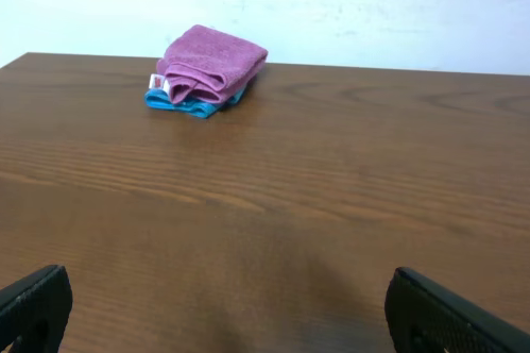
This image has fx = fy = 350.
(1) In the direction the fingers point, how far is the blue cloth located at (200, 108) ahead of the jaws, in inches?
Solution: ~14.8 in
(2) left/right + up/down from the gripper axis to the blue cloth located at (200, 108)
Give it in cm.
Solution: 3.4 cm left / 6.7 cm down
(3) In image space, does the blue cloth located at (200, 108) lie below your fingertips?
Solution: no
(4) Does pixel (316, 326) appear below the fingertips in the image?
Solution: yes
